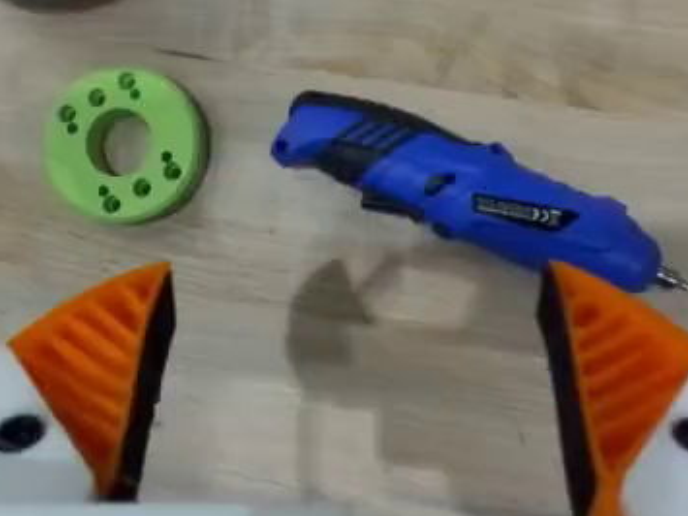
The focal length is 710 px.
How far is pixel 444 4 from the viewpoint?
395mm

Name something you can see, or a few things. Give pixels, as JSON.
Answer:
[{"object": "screwdriver", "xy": [477, 189]}]

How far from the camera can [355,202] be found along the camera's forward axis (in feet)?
1.297

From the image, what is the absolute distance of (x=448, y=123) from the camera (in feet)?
1.289

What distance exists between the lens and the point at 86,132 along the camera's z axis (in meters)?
0.390

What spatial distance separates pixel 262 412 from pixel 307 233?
10.3 centimetres

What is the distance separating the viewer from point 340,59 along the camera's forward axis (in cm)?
40.0

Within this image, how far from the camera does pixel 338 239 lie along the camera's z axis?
396 millimetres

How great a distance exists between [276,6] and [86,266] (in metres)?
0.185

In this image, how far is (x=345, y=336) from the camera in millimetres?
394

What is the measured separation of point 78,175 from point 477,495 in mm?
279

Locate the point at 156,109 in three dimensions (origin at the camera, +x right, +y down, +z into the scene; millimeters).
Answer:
(-103, -82, 387)

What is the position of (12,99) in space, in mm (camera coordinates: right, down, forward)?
(-196, -94, 416)

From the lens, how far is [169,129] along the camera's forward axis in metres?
0.386

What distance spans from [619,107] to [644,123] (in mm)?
16
